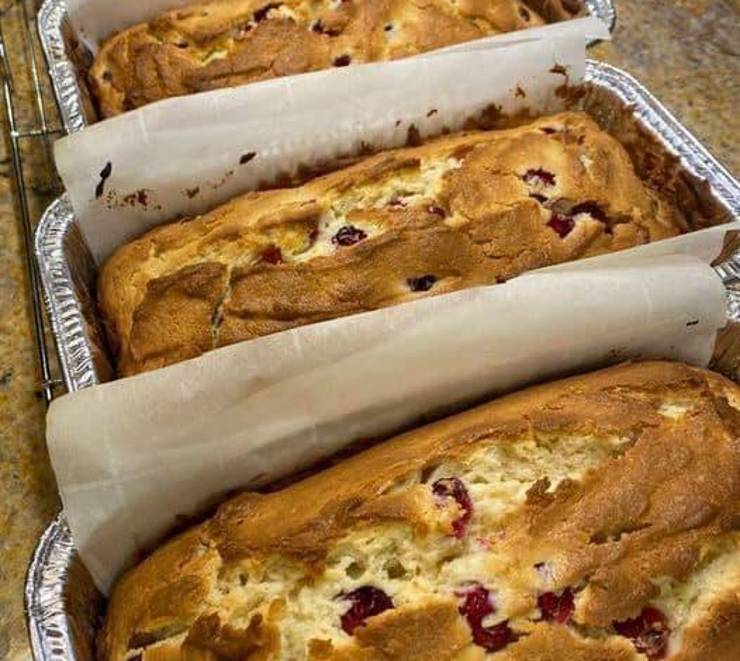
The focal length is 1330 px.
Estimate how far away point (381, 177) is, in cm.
41.8
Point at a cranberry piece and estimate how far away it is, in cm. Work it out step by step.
Location: (479, 613)
Endpoints: (466, 588), (501, 649)
Size in the image = sqrt((501 - 466)^2 + (649 - 588)^2) = 70 px
Physical size: about 1.7 cm
Depth = focal length * physical size / size in the image = 1330 * 1.7 / 70 = 32.3 cm
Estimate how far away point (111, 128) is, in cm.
43.2
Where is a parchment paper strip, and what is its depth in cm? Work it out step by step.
Location: (287, 131)
Endpoints: (68, 190), (583, 51)
Size in the image = sqrt((583 - 68)^2 + (190 - 51)^2) = 533 px
Physical size: about 17.8 cm
Depth = focal length * physical size / size in the image = 1330 * 17.8 / 533 = 44.4 cm
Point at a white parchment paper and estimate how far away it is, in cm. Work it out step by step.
Location: (352, 388)
Endpoints: (59, 478), (712, 276)
Size in the image = sqrt((712 - 59)^2 + (478 - 276)^2) = 684 px
Physical size: about 19.1 cm
Depth = focal length * physical size / size in the image = 1330 * 19.1 / 684 = 37.1 cm
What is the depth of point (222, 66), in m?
0.46
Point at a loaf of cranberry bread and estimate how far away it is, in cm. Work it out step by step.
Location: (377, 239)
Endpoints: (103, 307), (635, 176)
Size in the image = sqrt((635 - 103)^2 + (307 - 176)^2) = 548 px
Physical size: about 16.7 cm
Depth = focal length * physical size / size in the image = 1330 * 16.7 / 548 = 40.5 cm
